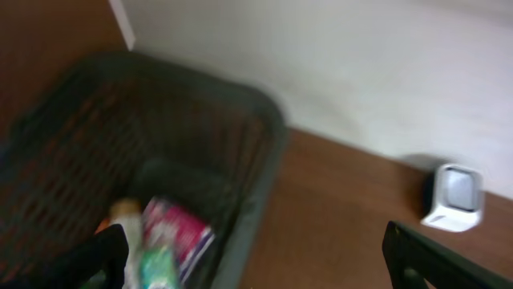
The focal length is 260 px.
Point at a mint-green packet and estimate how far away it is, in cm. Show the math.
Location: (159, 276)
Edges: (140, 269), (175, 267)
Size in the image = sqrt((175 - 140)^2 + (269 - 267)^2) = 35 px
Physical size: about 5.3 cm
Depth = focal length * physical size / size in the image = 260 * 5.3 / 35 = 39.4 cm
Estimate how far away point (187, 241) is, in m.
0.417
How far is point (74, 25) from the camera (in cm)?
48.5
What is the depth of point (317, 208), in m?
0.570
